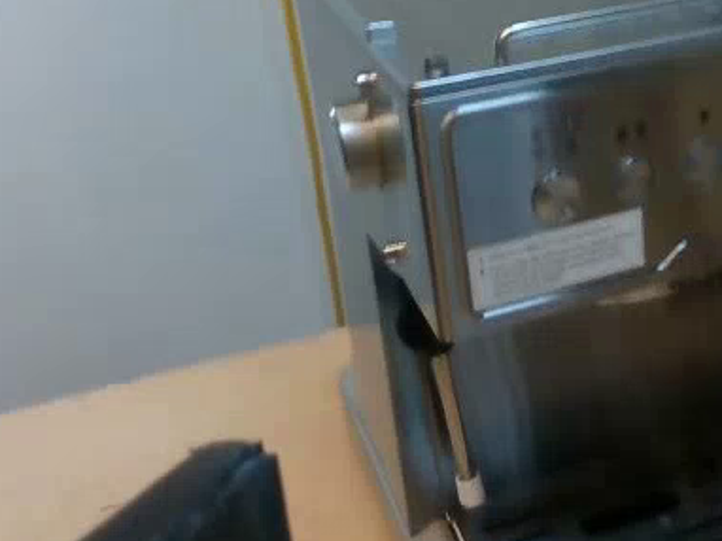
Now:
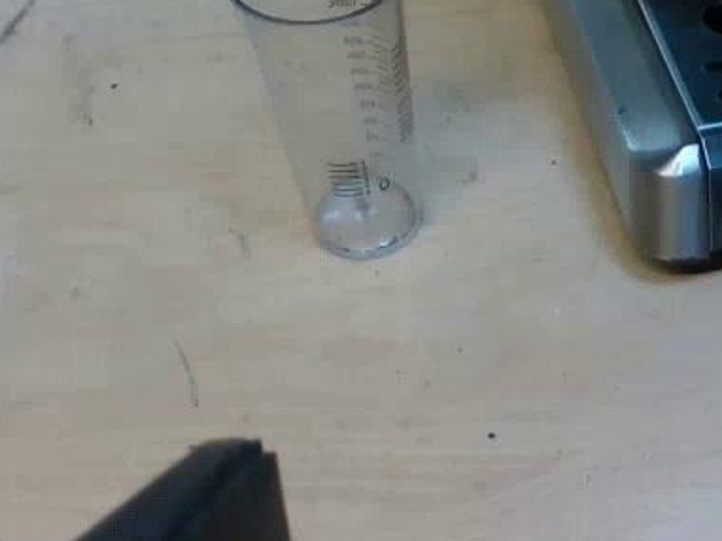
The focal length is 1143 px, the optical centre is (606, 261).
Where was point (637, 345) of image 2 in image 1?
out of view
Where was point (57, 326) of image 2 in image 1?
out of view
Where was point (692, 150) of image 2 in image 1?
out of view
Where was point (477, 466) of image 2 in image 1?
out of view
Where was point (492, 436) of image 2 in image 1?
out of view
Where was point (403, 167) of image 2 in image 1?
out of view
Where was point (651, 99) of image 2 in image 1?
out of view
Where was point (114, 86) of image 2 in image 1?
out of view
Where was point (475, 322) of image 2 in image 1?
out of view
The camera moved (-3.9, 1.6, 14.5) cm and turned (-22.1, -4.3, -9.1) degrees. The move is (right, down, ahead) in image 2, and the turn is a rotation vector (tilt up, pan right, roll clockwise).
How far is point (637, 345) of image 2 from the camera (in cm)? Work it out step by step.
Match in image 1: out of view, so can't triangulate
Estimated depth: about 40.0 cm
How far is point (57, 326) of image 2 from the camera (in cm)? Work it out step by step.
Match in image 1: out of view, so can't triangulate
Estimated depth: about 40.0 cm
